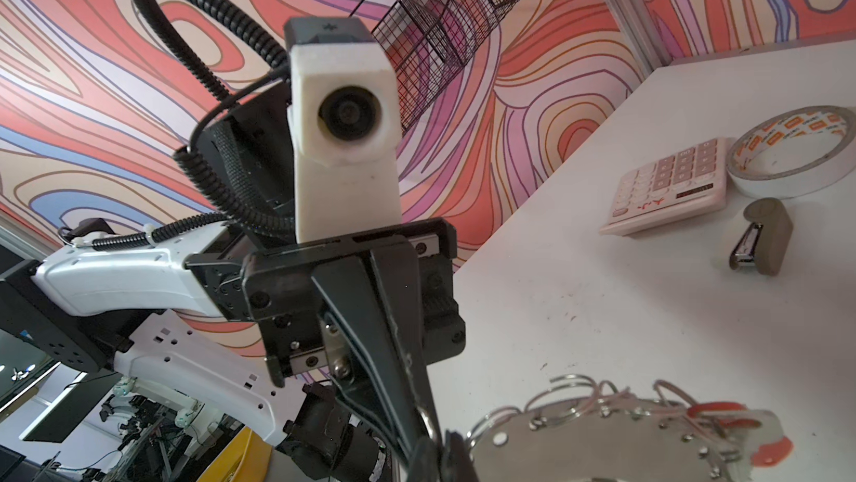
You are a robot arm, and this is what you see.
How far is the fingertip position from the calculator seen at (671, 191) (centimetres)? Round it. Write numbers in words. Forty-two centimetres
